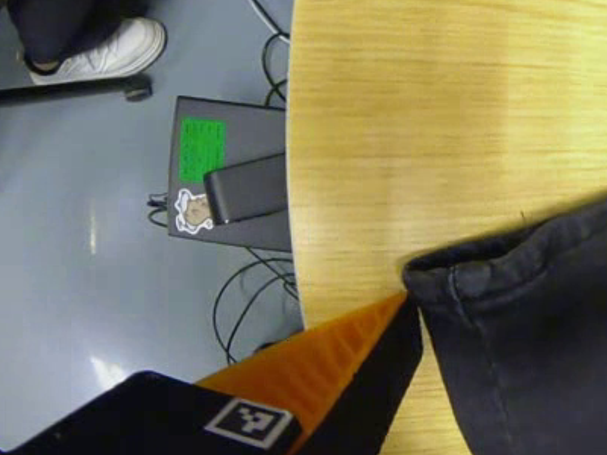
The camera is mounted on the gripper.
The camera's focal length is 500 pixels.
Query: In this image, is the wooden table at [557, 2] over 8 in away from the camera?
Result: no
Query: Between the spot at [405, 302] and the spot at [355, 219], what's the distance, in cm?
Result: 3.4 cm
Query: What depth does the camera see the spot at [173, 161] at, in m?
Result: 0.556 m
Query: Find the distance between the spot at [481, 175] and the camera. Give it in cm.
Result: 15.1 cm
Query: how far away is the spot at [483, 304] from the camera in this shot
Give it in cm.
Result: 15.0 cm
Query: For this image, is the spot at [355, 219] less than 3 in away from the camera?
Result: no
